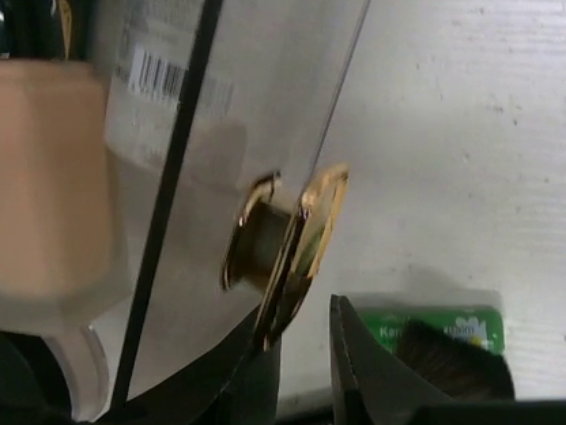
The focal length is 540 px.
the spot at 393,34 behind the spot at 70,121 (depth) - 0.073m
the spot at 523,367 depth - 0.210m
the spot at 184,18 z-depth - 0.106m
